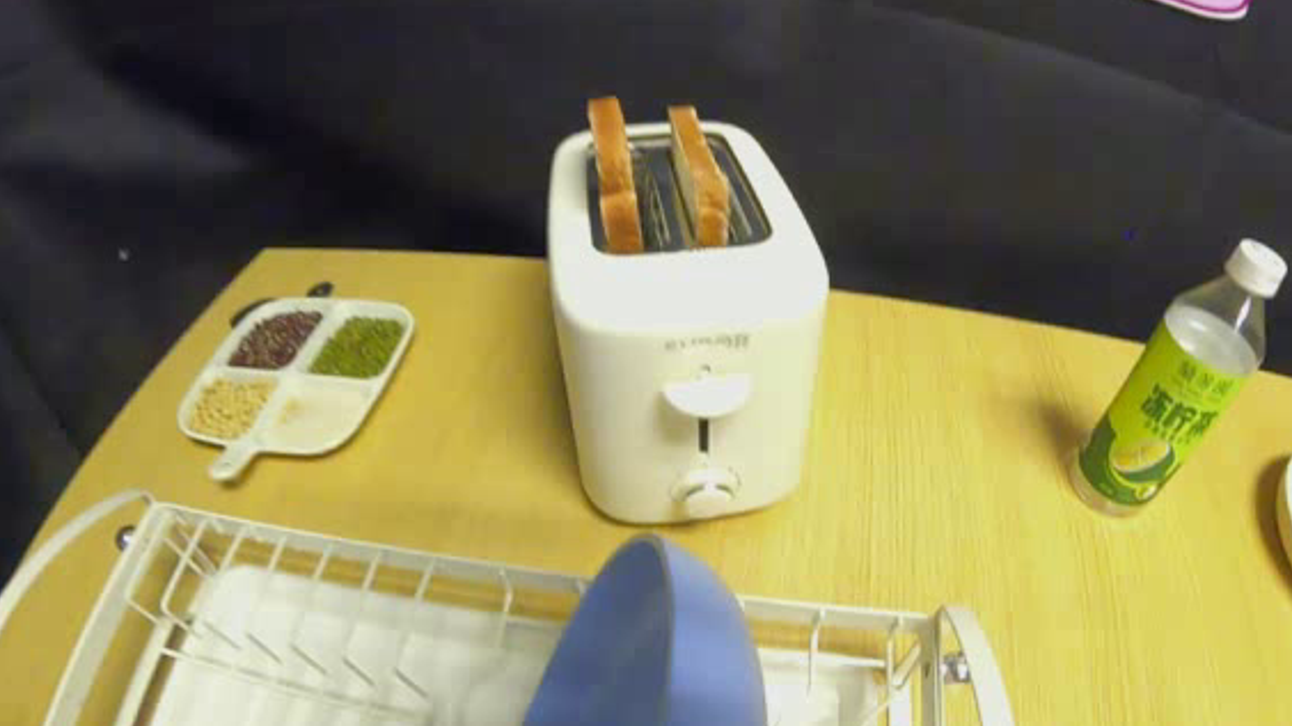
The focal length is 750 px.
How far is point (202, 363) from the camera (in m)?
0.455
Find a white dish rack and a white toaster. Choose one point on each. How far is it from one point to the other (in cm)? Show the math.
White dish rack: pixel (303, 672), depth ≈ 31.2 cm
White toaster: pixel (690, 324), depth ≈ 29.7 cm
Difference in the image plane ≈ 26.7 cm
Depth difference = 31.2 − 29.7 = 1.5 cm
Distance = √(difference in the image plane² + depth difference²) = √(26.7² + 1.5²) = 26.7 cm
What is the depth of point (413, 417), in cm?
44.0
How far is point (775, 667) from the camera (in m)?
0.346
